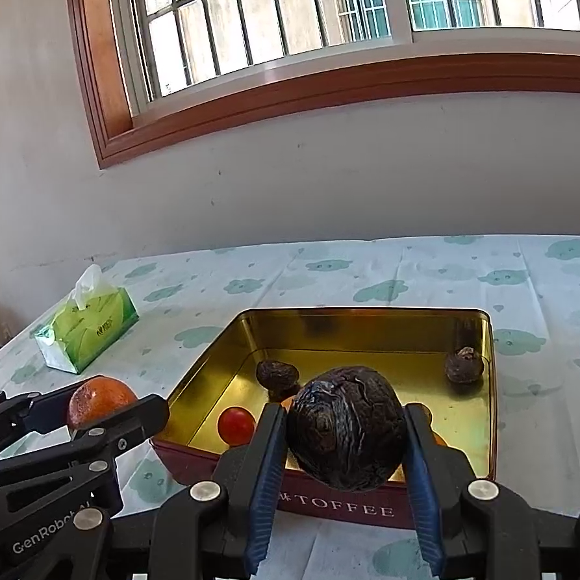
1. Suppose a cable pulls the glossy dark fruit @ (278, 377) and the small orange @ (97, 398) toward the lens at the same speed. Does the small orange @ (97, 398) arrive first?
Yes
2. If you stood facing the lens, would the small orange @ (97, 398) be on your right compared to the glossy dark fruit @ (278, 377)?
Yes
3. Would sliding the small orange @ (97, 398) a little leftward in the image bring it nearer to the dark wrinkled fruit @ (346, 427)?
No
